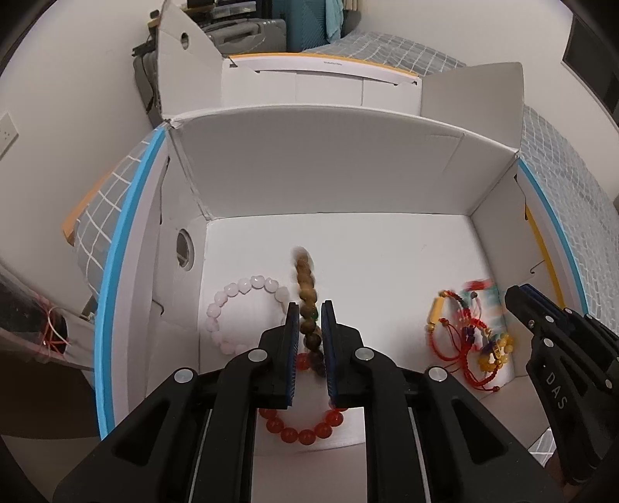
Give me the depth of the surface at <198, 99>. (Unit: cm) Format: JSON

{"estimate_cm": 18.7}

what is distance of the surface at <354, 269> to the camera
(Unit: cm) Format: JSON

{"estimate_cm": 21.8}

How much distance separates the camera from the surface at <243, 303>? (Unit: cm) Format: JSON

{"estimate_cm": 19.4}

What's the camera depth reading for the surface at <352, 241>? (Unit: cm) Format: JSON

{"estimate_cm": 23.2}

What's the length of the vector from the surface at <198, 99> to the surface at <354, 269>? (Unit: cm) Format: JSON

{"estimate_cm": 23.5}

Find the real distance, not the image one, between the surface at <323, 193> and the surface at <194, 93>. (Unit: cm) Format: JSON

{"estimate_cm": 16.5}

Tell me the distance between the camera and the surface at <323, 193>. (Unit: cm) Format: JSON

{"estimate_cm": 21.6}

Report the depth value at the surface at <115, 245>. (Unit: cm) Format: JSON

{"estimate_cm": 8.4}

